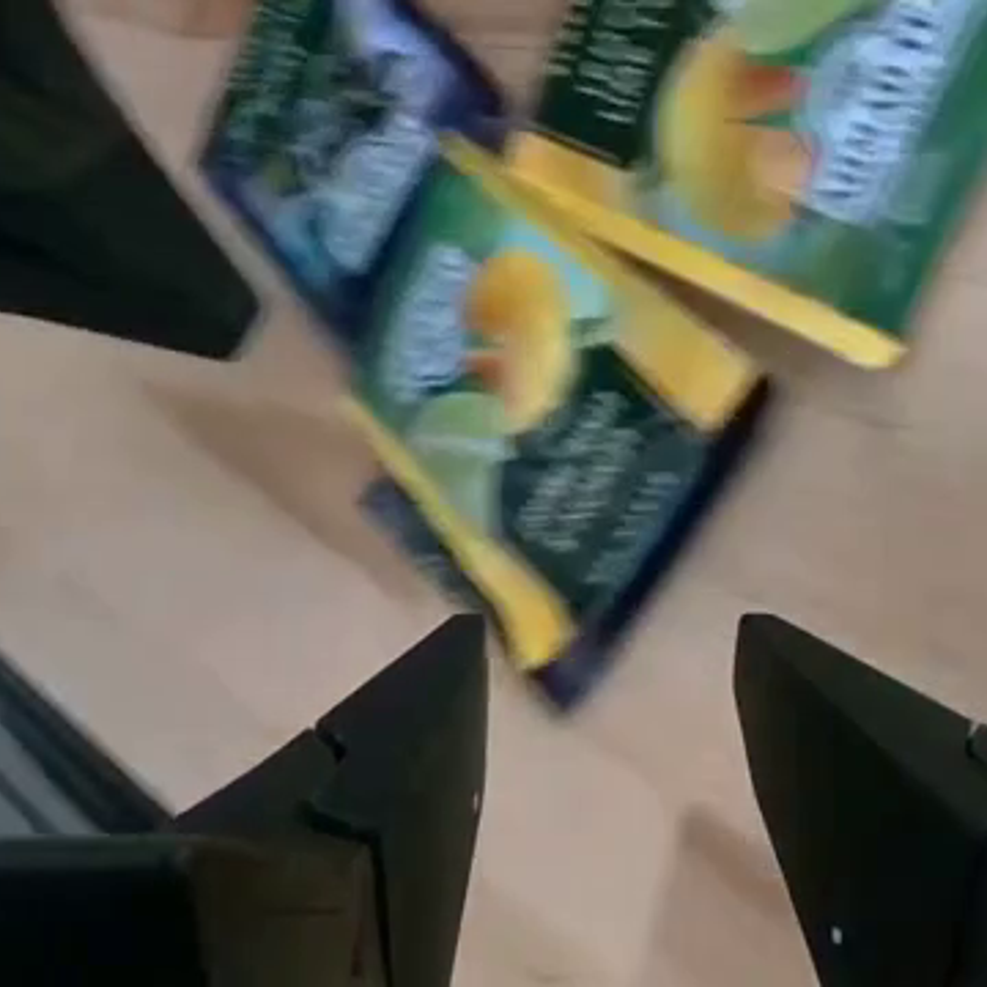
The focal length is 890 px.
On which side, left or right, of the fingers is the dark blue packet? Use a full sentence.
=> For alignment with the dark blue packet, the direction of travel is left.
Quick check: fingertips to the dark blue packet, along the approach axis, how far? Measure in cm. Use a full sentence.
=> Counting only the direction the gripper points, the dark blue packet is ahead of the jaw tips by 9.9 centimeters.
